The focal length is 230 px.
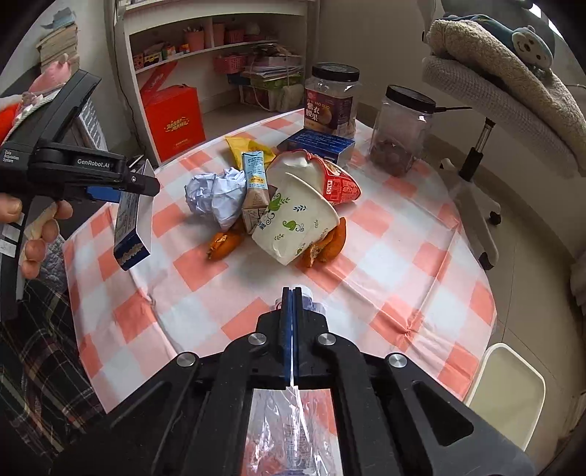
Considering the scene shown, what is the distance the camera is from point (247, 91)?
47.55 inches

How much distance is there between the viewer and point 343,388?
56 mm

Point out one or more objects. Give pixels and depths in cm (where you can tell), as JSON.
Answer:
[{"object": "cream bin", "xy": [505, 395]}, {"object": "small milk carton", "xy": [255, 187], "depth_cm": 26.5}, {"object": "office chair", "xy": [505, 92]}, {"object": "clear crinkled plastic bag", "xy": [289, 428]}, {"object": "red snack bag", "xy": [330, 179], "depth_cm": 27.3}, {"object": "paper cup", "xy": [297, 223], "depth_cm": 23.0}]

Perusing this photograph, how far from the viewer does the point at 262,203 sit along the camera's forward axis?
0.838ft

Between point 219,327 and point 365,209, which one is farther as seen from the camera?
point 365,209

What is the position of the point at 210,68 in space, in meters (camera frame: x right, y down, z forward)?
(-0.517, -1.063, 1.037)

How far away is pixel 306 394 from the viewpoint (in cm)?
18.0

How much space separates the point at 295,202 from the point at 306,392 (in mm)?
190

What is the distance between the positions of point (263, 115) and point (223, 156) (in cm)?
92.9

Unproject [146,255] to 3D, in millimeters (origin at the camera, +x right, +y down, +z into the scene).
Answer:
(-130, 14, 170)

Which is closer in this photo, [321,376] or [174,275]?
[321,376]

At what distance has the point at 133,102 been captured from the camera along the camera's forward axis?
2.066ft

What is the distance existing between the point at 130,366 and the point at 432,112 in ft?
1.86

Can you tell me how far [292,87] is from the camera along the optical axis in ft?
3.57

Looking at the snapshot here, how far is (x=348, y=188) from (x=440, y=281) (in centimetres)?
18.1

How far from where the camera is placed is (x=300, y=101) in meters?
1.23

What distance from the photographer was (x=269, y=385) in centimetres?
6.7

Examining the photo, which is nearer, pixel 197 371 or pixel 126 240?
pixel 197 371
